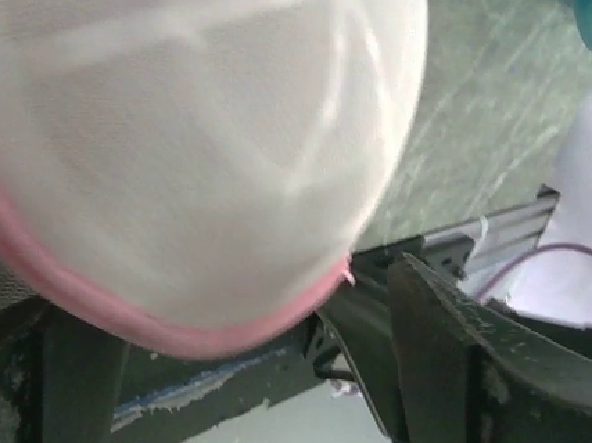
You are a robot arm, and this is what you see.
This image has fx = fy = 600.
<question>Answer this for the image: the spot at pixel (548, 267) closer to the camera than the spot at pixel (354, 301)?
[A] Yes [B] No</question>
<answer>B</answer>
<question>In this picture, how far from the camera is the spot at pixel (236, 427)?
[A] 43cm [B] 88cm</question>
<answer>A</answer>
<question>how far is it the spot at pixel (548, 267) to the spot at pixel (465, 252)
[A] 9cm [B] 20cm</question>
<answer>B</answer>
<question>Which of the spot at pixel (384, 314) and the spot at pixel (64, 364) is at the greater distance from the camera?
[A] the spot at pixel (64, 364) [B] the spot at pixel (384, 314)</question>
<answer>B</answer>
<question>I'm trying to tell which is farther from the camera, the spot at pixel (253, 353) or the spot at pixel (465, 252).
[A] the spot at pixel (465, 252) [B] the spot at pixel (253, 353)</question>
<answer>A</answer>
